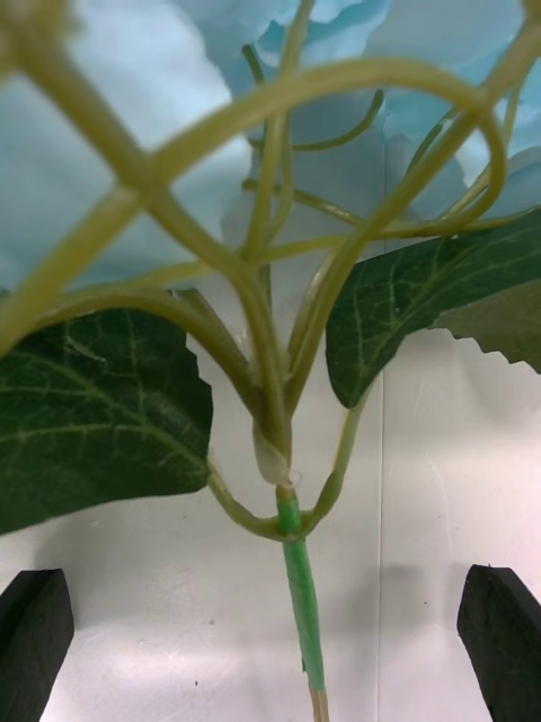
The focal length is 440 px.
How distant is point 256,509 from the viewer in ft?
0.345

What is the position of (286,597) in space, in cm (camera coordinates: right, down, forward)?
(0.5, 5.8, 10.8)

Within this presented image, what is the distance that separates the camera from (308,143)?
0.325 ft

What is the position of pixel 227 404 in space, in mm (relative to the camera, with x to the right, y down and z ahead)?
(-9, 10, 102)

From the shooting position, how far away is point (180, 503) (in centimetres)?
10.3

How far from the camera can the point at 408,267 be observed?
7.3cm

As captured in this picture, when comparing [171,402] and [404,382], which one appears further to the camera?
[404,382]

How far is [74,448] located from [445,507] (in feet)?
0.312

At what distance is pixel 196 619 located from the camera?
0.106 m

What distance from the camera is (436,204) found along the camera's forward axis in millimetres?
101

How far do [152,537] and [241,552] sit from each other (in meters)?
0.021

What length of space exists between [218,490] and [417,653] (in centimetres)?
7.0

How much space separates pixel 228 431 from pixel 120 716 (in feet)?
0.244

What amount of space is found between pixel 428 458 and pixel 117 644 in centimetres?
8.7

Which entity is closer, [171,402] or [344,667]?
[171,402]

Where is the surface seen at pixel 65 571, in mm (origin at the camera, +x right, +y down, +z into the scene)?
(-47, 48, 101)

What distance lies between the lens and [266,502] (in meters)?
0.105

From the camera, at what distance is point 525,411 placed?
112 mm

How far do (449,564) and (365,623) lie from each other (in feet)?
0.085

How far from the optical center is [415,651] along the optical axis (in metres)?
0.113
